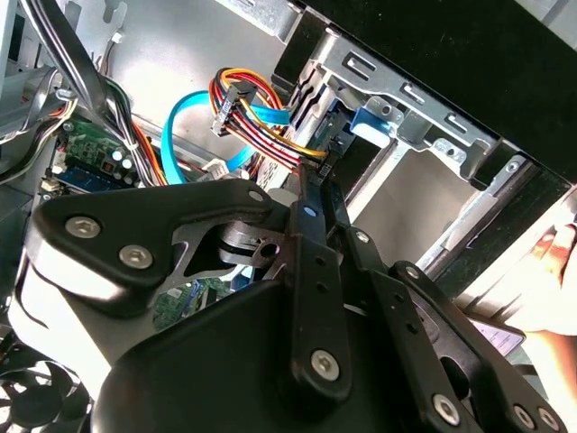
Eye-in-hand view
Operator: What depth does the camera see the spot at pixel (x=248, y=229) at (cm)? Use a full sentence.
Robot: Measured from the camera, the spot at pixel (x=248, y=229) is 10.9cm away.
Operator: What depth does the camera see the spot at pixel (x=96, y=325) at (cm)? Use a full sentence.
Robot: Measured from the camera, the spot at pixel (x=96, y=325) is 6.7cm away.
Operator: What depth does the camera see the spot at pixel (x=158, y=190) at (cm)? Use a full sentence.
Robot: Measured from the camera, the spot at pixel (x=158, y=190) is 9.2cm away.
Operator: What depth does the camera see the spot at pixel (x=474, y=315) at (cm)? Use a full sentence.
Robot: Measured from the camera, the spot at pixel (x=474, y=315) is 41.7cm away.
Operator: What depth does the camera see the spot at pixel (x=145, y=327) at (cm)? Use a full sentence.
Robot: Measured from the camera, the spot at pixel (x=145, y=327) is 7.0cm away.
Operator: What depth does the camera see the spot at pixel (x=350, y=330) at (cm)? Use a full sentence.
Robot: Measured from the camera, the spot at pixel (x=350, y=330) is 8.5cm away.
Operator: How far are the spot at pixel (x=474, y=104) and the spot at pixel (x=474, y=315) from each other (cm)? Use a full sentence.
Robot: The spot at pixel (x=474, y=104) and the spot at pixel (x=474, y=315) sit about 36.3cm from each other.
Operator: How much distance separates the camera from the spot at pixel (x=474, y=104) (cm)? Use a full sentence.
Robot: The camera is separated from the spot at pixel (x=474, y=104) by 12.9cm.
